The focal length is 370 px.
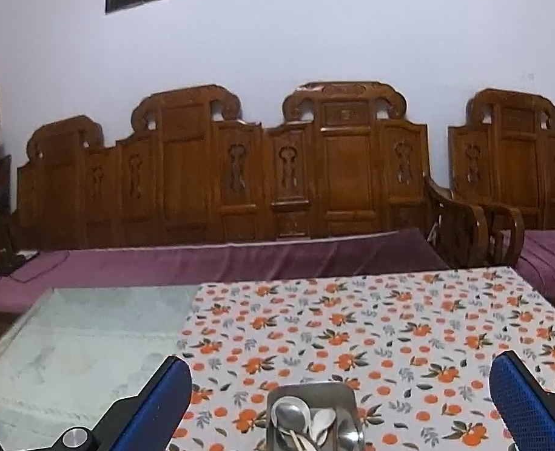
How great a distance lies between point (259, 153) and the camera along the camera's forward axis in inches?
61.86

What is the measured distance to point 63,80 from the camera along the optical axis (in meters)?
1.615

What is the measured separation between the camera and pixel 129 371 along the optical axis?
2.090 feet

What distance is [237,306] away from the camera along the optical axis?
84.2cm

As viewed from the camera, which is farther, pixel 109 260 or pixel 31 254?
pixel 31 254

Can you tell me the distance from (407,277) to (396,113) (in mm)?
872

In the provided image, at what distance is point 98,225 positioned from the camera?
65.66 inches

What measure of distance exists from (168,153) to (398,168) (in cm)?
100.9

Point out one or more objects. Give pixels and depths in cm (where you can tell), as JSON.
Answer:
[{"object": "carved wooden sofa", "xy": [233, 180], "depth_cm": 158.9}, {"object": "orange-patterned tablecloth", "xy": [403, 344], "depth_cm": 64.1}, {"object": "glass-topped table", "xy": [87, 332]}, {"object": "armchair", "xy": [554, 204], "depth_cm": 140.7}]

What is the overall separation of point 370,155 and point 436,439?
49.68 inches

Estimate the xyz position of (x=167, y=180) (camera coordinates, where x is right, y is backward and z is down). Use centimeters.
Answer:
(-49.9, -162.2, -20.3)

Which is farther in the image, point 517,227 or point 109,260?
point 109,260

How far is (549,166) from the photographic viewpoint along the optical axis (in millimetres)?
1407

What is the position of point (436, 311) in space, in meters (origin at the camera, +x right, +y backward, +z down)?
(0.337, -0.730, 0.184)

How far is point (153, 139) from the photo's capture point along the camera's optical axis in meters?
1.618

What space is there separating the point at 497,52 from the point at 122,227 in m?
1.922

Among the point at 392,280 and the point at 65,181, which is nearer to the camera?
the point at 392,280

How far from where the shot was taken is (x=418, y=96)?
58.60 inches
